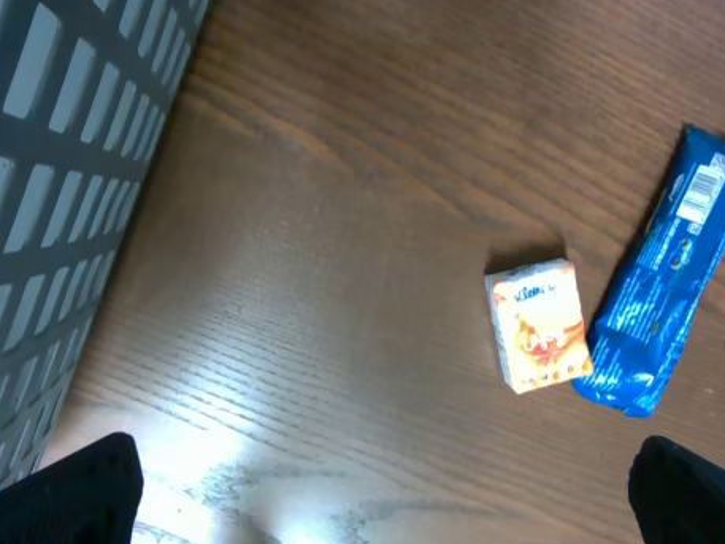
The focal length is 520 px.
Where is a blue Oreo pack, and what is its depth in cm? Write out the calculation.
Position in the image: (638, 335)
Opposite edges: (632, 256), (702, 289)
Span in the image = √((702 − 632)² + (289 − 256)²) = 77 px
True span ≈ 4.7 cm
Distance from the camera = focal length × true span ÷ span in the image = 520 × 4.7 ÷ 77 = 31.7 cm
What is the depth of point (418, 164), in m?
0.325
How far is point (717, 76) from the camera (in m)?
0.345
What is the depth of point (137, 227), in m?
0.307
